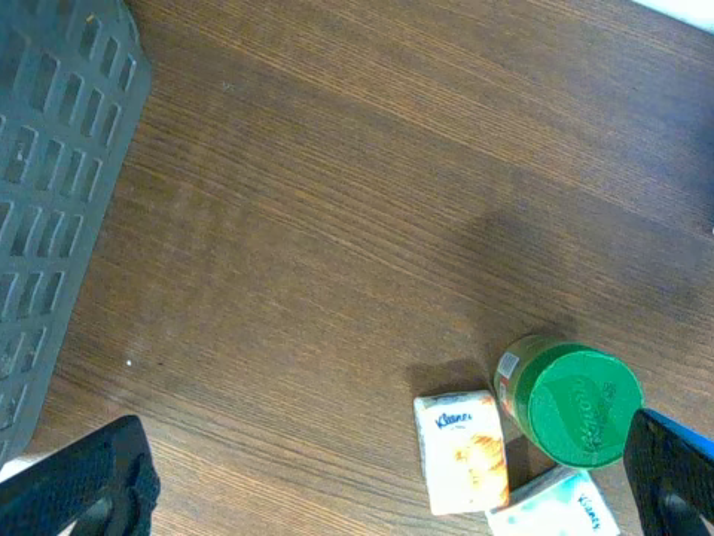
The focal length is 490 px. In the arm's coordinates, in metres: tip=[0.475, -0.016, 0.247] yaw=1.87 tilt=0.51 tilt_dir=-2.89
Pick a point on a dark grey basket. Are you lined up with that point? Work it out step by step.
Dark grey basket: at (34, 73)
Where the gripper would land: (379, 335)
Gap right in the image: about -0.162 m
Gap up in the image: about 0.130 m
Image right, in the arm's axes = (cos(yaw), sin(yaw)) = (cos(1.87), sin(1.87)) = (-0.295, 0.956)
Image up, in the arm's axes = (-sin(yaw), cos(yaw)) = (-0.956, -0.295)
Move = gap right * image right + gap up * image up = -0.162 * (-0.295, 0.956) + 0.130 * (-0.956, -0.295) = (-0.076, -0.193) m
New position = tip + move = (0.475, -0.016) + (-0.076, -0.193) = (0.399, -0.209) m
Length of the move = sqrt((-0.076)^2 + (-0.193)^2) = 0.207 m
Lined up (within 0.02 m)? 0.207 >= 0.02, so no
